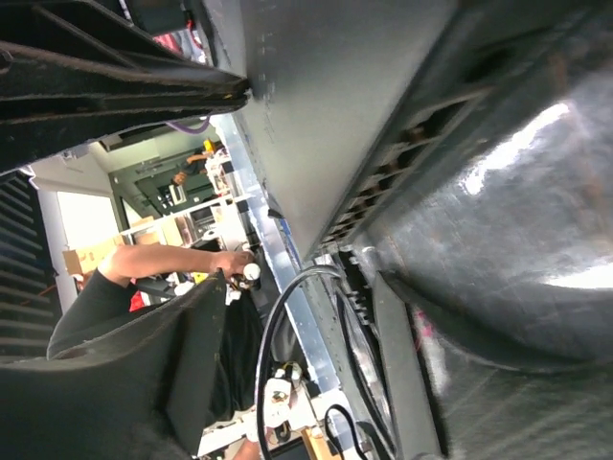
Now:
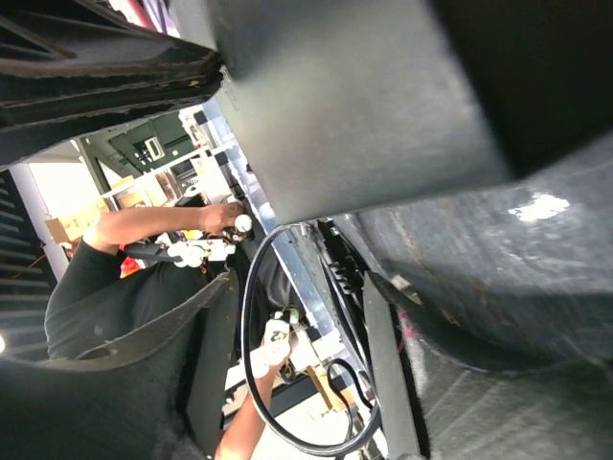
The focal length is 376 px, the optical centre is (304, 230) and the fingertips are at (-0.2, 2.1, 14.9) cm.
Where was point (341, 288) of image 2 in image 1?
[359, 319]
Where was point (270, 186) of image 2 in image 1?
[296, 211]
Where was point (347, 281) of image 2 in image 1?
[366, 310]
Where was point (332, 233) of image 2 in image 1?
[352, 262]
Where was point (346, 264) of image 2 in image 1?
[365, 294]
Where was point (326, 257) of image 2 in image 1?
[345, 286]
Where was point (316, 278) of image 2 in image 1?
[323, 323]
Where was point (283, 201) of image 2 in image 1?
[306, 225]
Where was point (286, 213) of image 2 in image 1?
[308, 236]
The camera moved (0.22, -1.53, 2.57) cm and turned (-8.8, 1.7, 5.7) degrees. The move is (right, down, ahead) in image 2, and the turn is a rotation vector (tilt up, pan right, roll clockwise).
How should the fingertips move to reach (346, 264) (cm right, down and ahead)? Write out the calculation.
Same point in image 1: (365, 294)
Lens distortion: small
Without the rotation = (365, 294) rotated by (8.8, -1.7, -5.7) degrees = (356, 230)
Parallax in y = 230 - 264 = -34 px
Pixels from centre = 230 - 230 = 0 px
Depth = (focal length × move down - pixels from centre × move ahead) / parallax = (376 × (-1.53) - 0 × 2.57) / (-34) = (-575.28 - 0) / (-34) = -575.28 / (-34) = 16.9 cm
Right of the camera = (x - centre x) × depth / focal length = (346 - 304) × 16.9 / 376 = 1.9 cm
Down from the camera = (y - centre y) × depth / focal length = (264 - 230) × 16.9 / 376 = 1.5 cm
From the fingertips = (right, down, depth) - fingertips = (1.9, 1.5, 16.9) - (-0.2, 2.1, 14.9) = (2.1, -0.6, 2.0) cm
Would closing now pinch that exact spot? no
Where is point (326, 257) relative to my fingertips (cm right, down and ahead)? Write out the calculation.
Same point in image 1: (345, 286)
Lens distortion: small
Without the rotation = (345, 286) rotated by (8.8, -1.7, -5.7) degrees = (336, 224)
Parallax in y = 224 - 257 = -33 px
Pixels from centre = 224 - 230 = -6 px
Depth = (focal length × move down - pixels from centre × move ahead) / parallax = (376 × (-1.53) - (-6) × 2.57) / (-33) = (-575.28 - (-15.42)) / (-33) = -559.86 / (-33) = 17.0 cm
Right of the camera = (x - centre x) × depth / focal length = (326 - 304) × 17.0 / 376 = 1.0 cm
Down from the camera = (y - centre y) × depth / focal length = (257 - 230) × 17.0 / 376 = 1.2 cm
From the fingertips = (right, down, depth) - fingertips = (1.0, 1.2, 17.0) - (-0.2, 2.1, 14.9) = (1.2, -0.9, 2.1) cm
Would closing now pinch that exact spot? no
